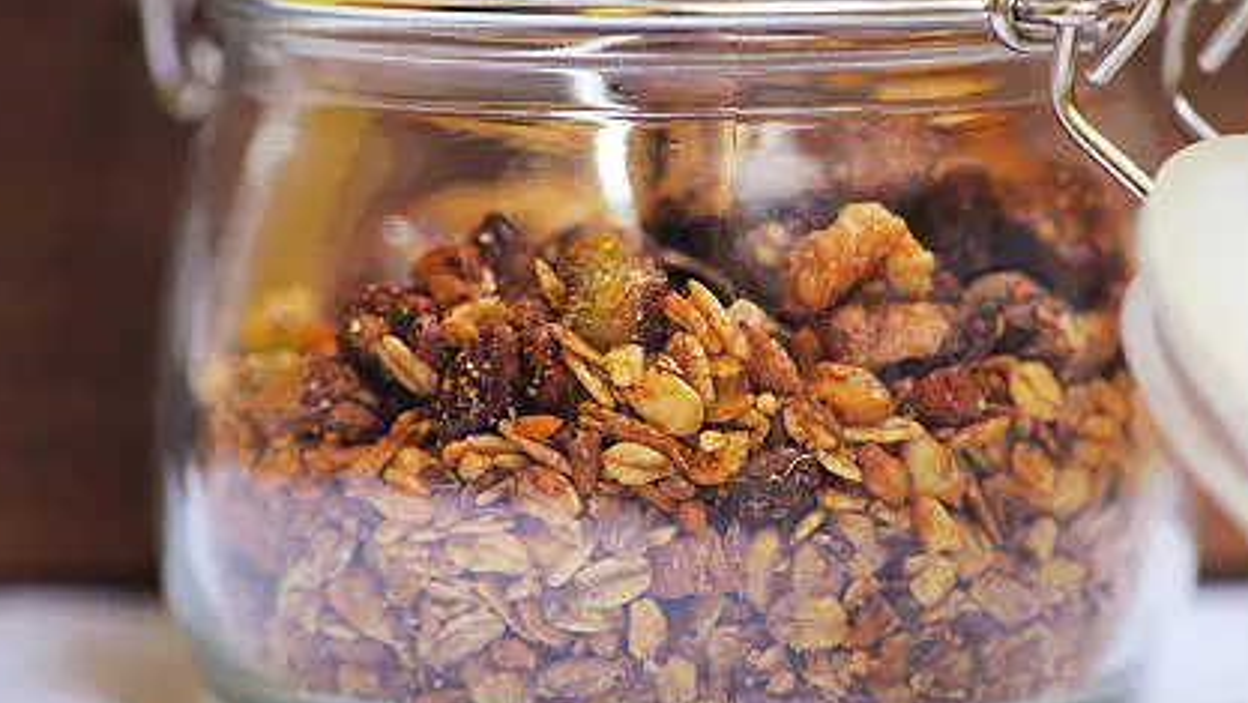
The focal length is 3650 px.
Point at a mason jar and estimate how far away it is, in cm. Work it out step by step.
Location: (662, 303)
Edge pixels: (178, 258), (1120, 348)
Size in pixels = sqrt((1120 - 178)**2 + (348 - 258)**2) = 946 px
Real size ~ 9.5 cm
Distance = focal length * real size / size in pixels = 3650 * 9.5 / 946 = 36.7 cm
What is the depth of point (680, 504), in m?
0.36
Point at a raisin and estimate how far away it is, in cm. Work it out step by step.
Location: (480, 384)
Edge pixels: (450, 438), (510, 327)
Size in pixels = sqrt((510 - 450)**2 + (438 - 327)**2) = 126 px
Real size ~ 1.2 cm
Distance = focal length * real size / size in pixels = 3650 * 1.2 / 126 = 34.8 cm
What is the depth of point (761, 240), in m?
0.36
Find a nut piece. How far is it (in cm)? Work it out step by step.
Location: (854, 258)
Edge pixels: (785, 276), (923, 246)
Size in pixels = sqrt((923 - 785)**2 + (276 - 246)**2) = 141 px
Real size ~ 1.4 cm
Distance = focal length * real size / size in pixels = 3650 * 1.4 / 141 = 36.2 cm
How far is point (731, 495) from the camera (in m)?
0.36
